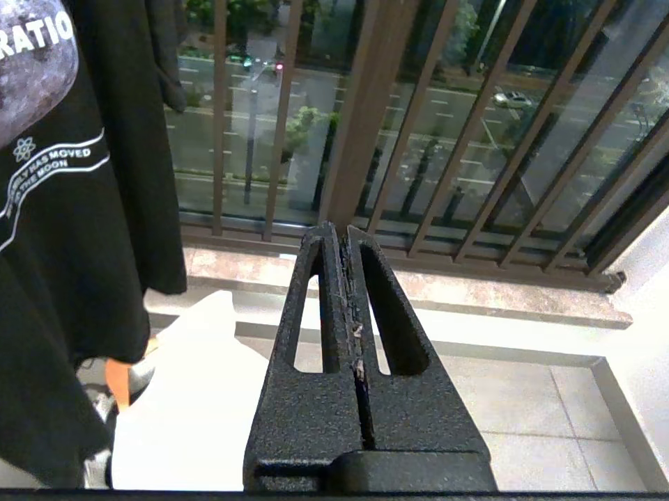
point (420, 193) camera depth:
112.3 centimeters
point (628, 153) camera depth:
108.3 centimeters
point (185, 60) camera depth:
85.4 centimeters
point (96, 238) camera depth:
45.7 centimeters
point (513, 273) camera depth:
126.0 centimeters
